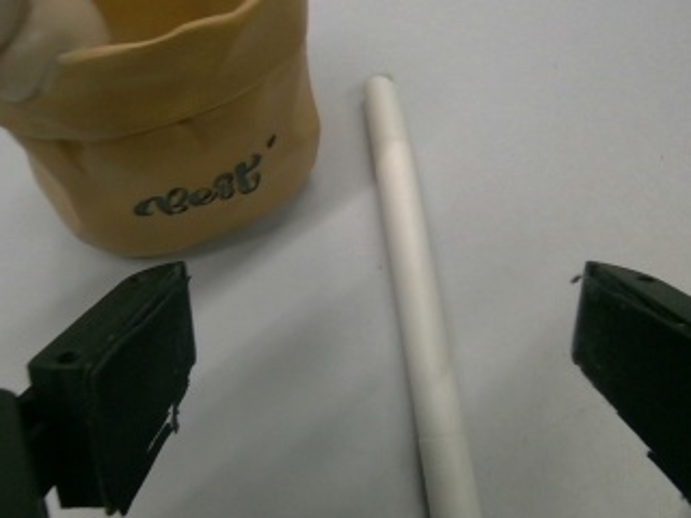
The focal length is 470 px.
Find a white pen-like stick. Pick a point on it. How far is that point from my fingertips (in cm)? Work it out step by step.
Where the fingertips would meet: pixel (373, 290), depth ≈ 11.4 cm
White pen-like stick: pixel (452, 488), depth ≈ 12.4 cm
Ahead = object depth − fingertip depth = 12.4 − 11.4 = 1.0 cm
Right of the fingertips ≈ 2.2 cm
Down from the fingertips ≈ 5.4 cm
Total distance = √(ahead² + right² + down²) = √(1.0² + 2.2² + 5.4²) = 5.9 cm
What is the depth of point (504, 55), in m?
0.182
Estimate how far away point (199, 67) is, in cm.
8.7
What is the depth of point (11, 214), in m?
0.153
